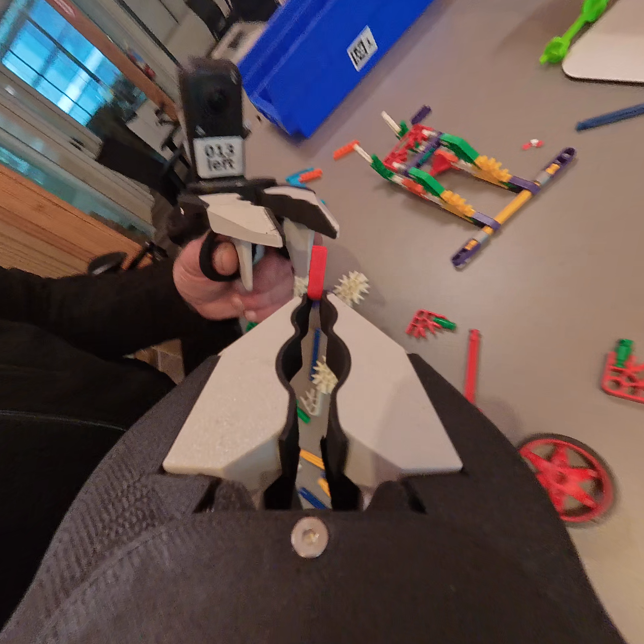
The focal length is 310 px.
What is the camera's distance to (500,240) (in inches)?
9.75

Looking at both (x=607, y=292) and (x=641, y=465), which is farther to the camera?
(x=607, y=292)

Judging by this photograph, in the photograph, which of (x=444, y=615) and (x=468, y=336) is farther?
(x=468, y=336)

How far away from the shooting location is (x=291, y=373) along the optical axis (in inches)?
4.12

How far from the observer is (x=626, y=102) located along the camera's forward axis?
23.6cm

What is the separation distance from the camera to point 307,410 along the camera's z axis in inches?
11.34

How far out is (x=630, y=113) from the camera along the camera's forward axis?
0.227m

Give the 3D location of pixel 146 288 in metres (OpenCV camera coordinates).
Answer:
(-0.205, -0.039, 0.352)

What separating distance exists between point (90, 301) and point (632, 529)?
476mm

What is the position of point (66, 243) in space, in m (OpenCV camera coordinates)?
(-0.496, -0.151, 0.580)

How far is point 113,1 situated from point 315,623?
715.7 cm

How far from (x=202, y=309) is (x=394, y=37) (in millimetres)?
488

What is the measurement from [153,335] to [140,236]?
168.04 inches

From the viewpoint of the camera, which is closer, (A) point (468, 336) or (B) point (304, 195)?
(B) point (304, 195)

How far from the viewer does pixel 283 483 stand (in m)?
0.257

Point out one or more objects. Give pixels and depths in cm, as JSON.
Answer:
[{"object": "blue bin", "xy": [338, 44], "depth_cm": 43.1}, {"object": "table", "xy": [542, 275], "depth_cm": 22.0}, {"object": "red connector", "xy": [318, 272], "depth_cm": 13.2}, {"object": "red wheel", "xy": [566, 477], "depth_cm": 16.0}]

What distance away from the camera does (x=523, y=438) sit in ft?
0.620

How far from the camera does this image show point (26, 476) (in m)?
0.205
